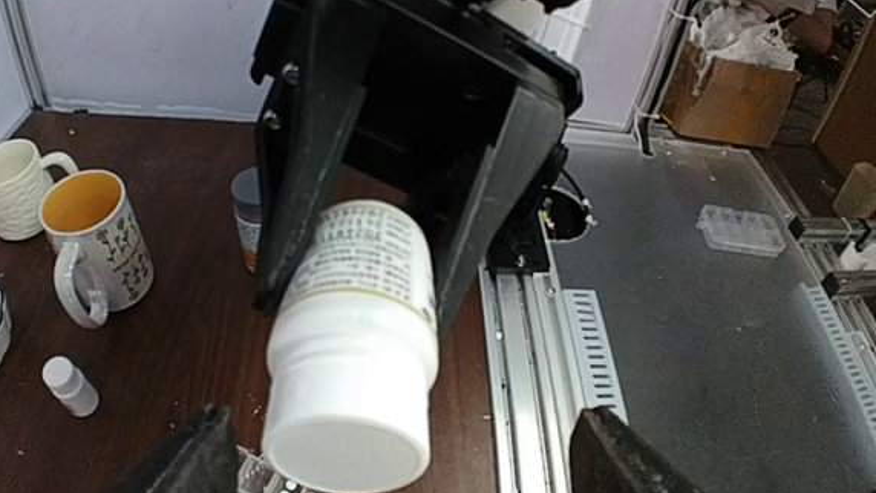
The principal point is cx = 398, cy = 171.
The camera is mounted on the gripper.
Prompt: Along the camera axes (x right, y up, z backward), how far is the flowered mug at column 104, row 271 from the camera in each direction? Give signed values in centimetres.
Response: (-26.9, -9.1, -41.2)

Prompt: from the fingertips to the bottle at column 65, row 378, what's the x, y, z offset in centimetres? axes are x right, y up, z backward.
Response: (-27.2, -11.4, -24.1)

